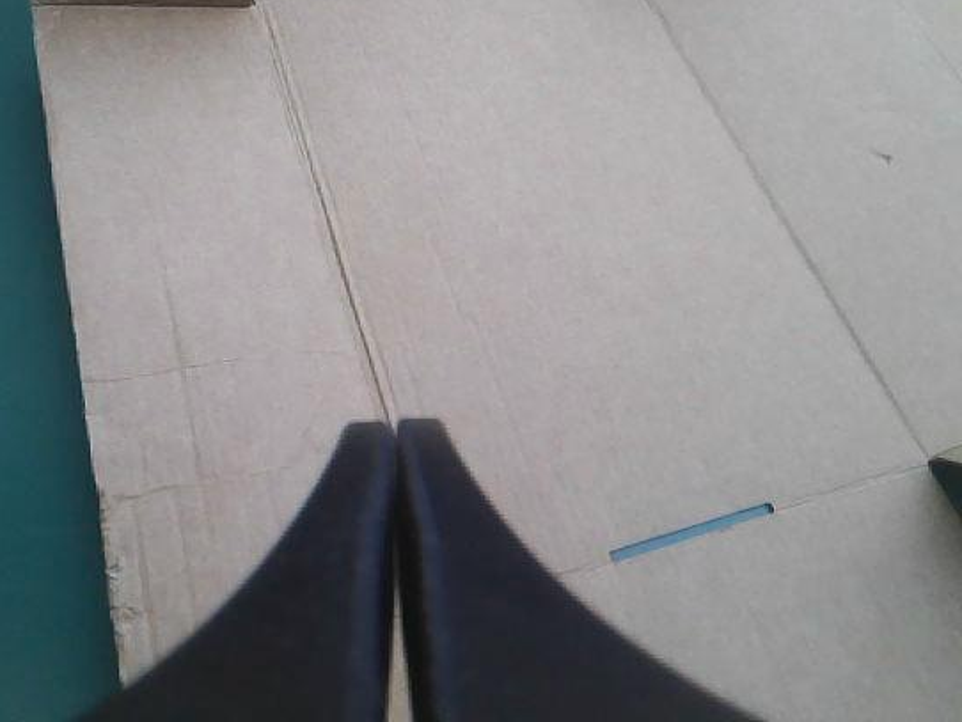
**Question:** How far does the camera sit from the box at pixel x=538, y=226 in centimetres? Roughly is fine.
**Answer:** 33 cm

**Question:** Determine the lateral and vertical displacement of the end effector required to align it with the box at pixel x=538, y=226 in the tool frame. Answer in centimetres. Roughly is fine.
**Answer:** 6 cm to the right and 4 cm down

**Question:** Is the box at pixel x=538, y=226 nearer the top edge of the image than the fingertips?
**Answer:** yes

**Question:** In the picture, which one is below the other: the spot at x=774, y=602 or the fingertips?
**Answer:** the spot at x=774, y=602

